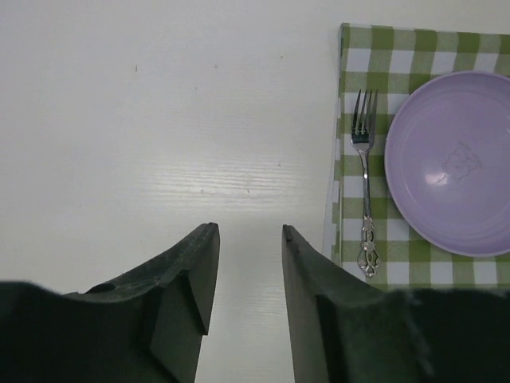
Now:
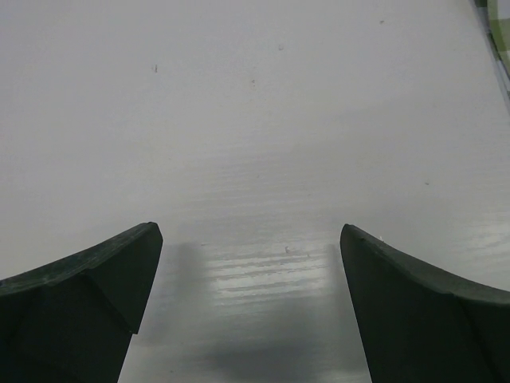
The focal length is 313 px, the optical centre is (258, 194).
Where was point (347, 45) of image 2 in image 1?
[256, 70]
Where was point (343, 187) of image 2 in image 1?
[236, 162]
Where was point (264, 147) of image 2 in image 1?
[197, 133]
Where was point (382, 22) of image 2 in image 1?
[281, 57]
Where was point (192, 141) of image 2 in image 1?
[156, 124]
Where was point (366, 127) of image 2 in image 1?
[255, 128]
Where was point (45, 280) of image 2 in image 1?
on the gripper
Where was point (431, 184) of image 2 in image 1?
[281, 166]
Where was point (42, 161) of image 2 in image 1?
[66, 124]
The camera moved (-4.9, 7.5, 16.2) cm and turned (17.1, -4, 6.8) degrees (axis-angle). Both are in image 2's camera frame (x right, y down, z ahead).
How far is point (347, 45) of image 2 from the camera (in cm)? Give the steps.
In image 1: (256, 70)
Lens distortion: small
With the camera's turn undone = (256, 70) rotated by (-17.1, 4, -6.8) degrees = (269, 169)
Disparity in y = 169 - 45 = 124 px
Pixels from centre = 169 - 194 = -25 px
Depth = (focal length × move down - pixels from centre × move ahead) / disparity = (313 × 7.5 - (-25) × 16.2) / 124 = (2347.5 - (-405)) / 124 = 2752.5 / 124 = 22.2 cm
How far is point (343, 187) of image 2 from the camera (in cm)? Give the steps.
In image 1: (236, 162)
Lens distortion: small
With the camera's turn undone = (236, 162) rotated by (-17.1, 4, -6.8) degrees = (260, 258)
Disparity in x = 260 - 343 = -83 px
Pixels from centre = 260 - 258 = 2 px
Depth = (focal length × move right - pixels from centre × move ahead) / disparity = (313 × (-4.9) - 2 × 16.2) / (-83) = (-1533.7 - 32.4) / (-83) = -1566.1 / (-83) = 18.9 cm
